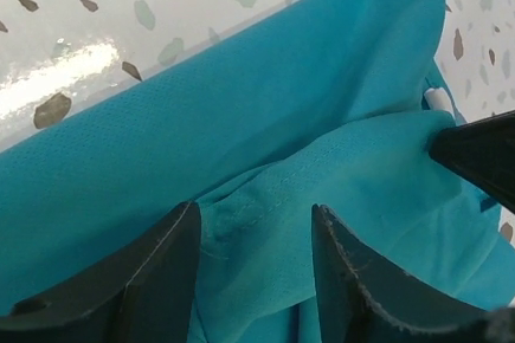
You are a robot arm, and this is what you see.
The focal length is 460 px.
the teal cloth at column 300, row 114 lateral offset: 1.8 cm to the right
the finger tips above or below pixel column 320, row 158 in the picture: below
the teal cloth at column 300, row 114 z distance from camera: 20.8 cm
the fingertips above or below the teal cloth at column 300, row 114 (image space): below
